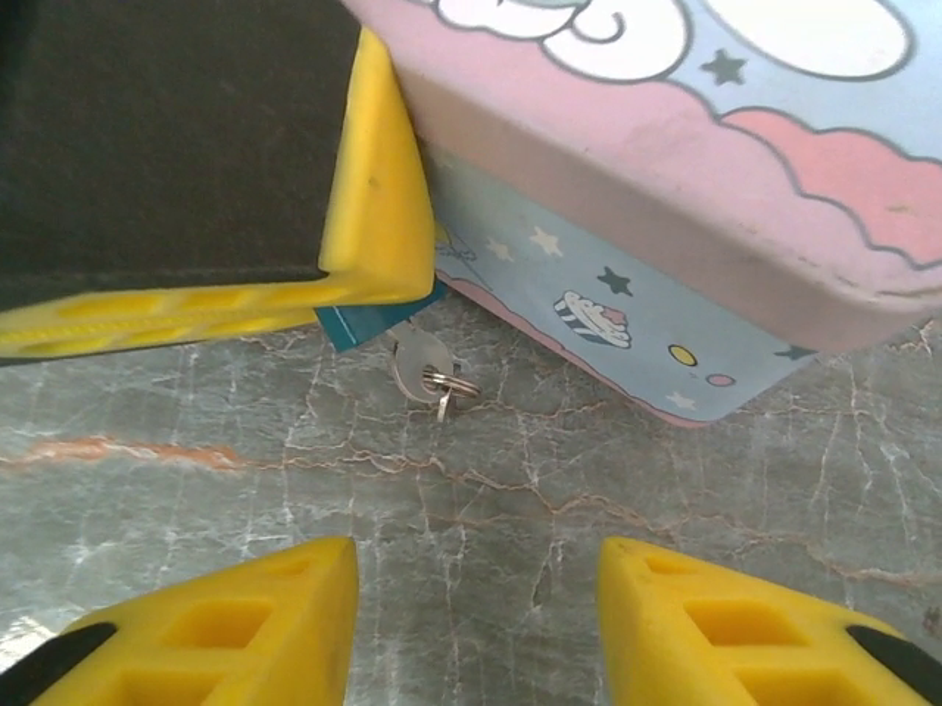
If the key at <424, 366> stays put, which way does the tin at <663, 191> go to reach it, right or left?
Left.
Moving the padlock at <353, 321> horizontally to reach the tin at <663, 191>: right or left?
Right.
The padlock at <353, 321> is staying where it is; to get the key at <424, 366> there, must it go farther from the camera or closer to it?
Closer.
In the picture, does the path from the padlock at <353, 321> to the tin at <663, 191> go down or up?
Up.
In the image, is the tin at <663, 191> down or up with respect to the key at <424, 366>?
Up.
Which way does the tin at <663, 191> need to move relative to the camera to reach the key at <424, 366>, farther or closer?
Farther.
